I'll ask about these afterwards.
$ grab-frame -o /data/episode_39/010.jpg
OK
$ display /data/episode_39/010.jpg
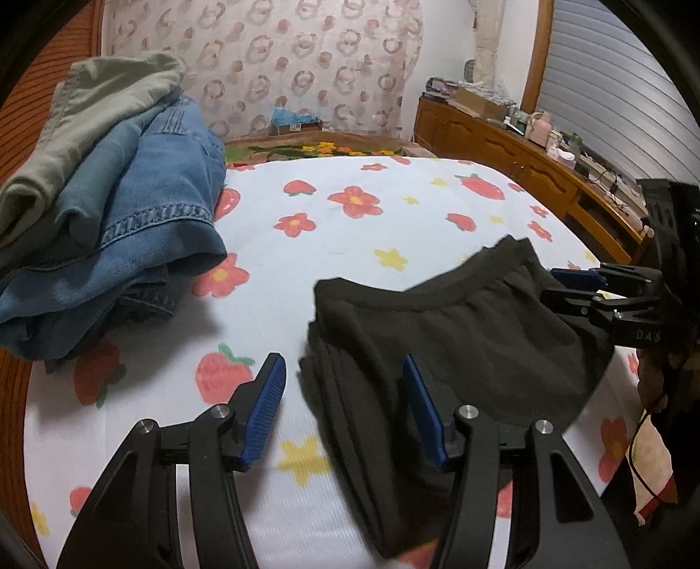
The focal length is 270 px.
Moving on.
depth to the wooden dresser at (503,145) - 1152 mm
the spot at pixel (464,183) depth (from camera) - 334 mm
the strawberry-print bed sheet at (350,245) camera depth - 211 mm
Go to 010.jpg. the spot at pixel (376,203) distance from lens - 260 mm
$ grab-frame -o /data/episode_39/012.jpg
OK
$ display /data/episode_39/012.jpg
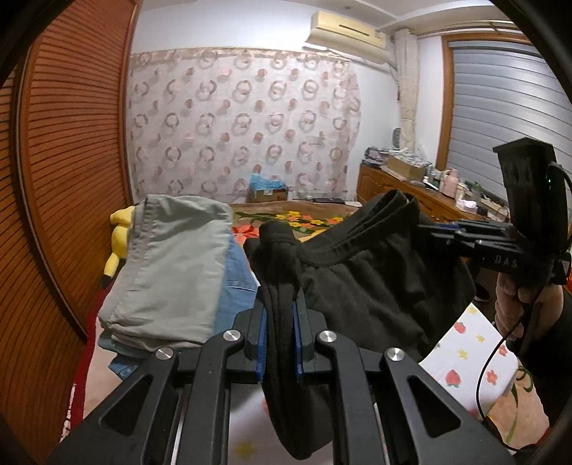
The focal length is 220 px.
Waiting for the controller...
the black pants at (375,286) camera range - 154 mm
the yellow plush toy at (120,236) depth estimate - 685 mm
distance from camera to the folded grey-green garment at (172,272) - 205 mm
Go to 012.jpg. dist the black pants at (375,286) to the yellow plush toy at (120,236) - 872 mm
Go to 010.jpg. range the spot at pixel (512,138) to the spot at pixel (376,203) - 1429 mm
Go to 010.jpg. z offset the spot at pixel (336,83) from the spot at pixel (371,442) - 1314 mm
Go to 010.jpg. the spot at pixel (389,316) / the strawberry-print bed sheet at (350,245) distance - 84 mm
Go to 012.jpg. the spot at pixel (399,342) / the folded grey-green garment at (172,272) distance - 213 mm
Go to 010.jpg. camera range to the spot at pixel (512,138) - 1080 mm
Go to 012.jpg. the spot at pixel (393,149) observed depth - 1941 mm
